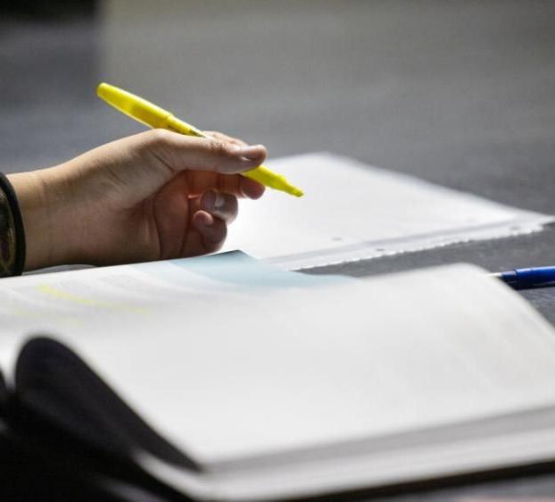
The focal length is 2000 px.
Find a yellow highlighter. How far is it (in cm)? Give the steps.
Pixel: (182, 128)
Opposite edges: (98, 87), (302, 196)
Size in pixels = sqrt((302 - 98)**2 + (196 - 87)**2) = 231 px
Physical size ~ 13.0 cm
Distance = focal length * physical size / size in pixels = 2000 * 13.0 / 231 = 112.6 cm
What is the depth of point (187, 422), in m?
0.776
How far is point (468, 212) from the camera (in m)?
1.201
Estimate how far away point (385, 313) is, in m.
0.834
